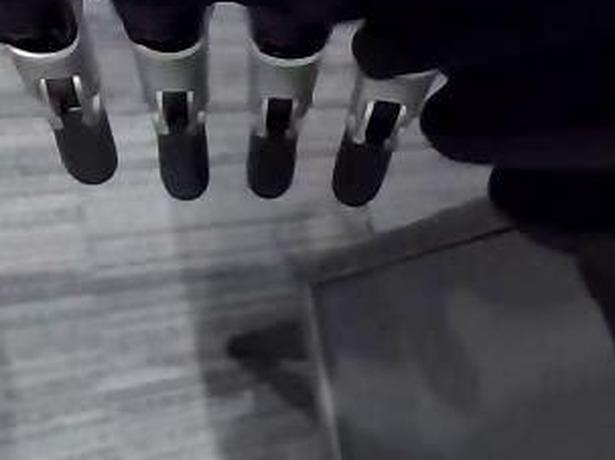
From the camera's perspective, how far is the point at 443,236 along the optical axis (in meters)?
0.311

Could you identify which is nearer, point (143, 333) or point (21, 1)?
point (21, 1)

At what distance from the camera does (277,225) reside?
72.2 centimetres

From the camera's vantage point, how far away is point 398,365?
1.159ft

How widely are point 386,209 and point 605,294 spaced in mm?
732

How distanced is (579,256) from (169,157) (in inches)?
4.44

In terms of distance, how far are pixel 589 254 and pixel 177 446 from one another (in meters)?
0.591

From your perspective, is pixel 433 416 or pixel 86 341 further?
pixel 86 341

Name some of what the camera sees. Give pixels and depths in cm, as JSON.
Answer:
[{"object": "floor", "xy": [72, 377], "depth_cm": 57.0}]

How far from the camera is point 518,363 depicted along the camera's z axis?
280mm

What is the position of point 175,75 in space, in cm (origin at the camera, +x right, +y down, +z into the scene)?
(-3.0, -3.4, 13.9)

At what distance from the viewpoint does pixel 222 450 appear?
0.619 metres

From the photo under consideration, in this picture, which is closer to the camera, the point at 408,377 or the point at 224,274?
the point at 408,377

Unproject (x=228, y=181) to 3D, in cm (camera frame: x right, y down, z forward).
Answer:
(-9.2, -5.5, 70.8)

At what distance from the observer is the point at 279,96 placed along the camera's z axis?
149 millimetres

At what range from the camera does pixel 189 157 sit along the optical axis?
0.544ft

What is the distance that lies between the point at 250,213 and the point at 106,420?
28.1cm

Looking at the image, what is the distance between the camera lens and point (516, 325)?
0.279m
